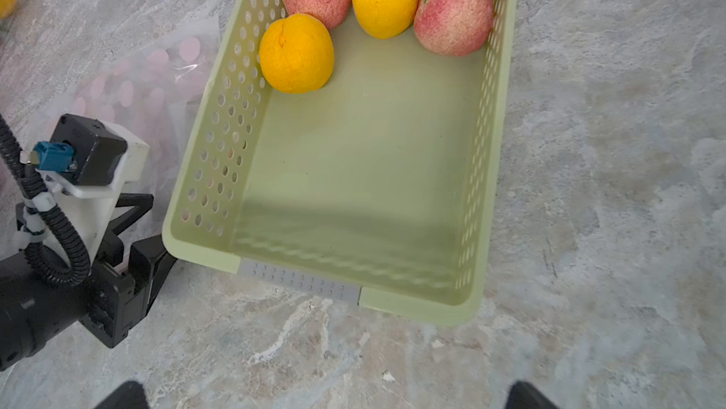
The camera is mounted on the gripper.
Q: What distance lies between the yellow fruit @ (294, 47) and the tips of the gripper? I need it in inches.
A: 11.1
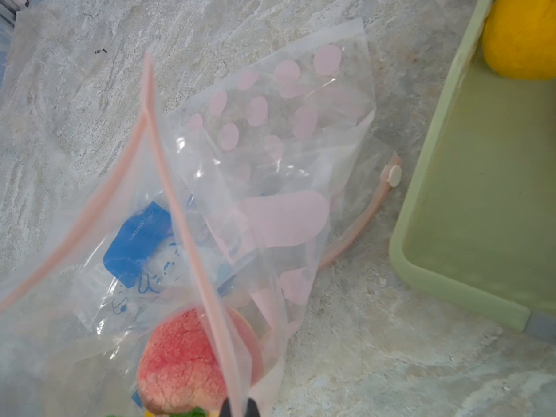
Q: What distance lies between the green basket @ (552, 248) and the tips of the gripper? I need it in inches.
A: 9.6
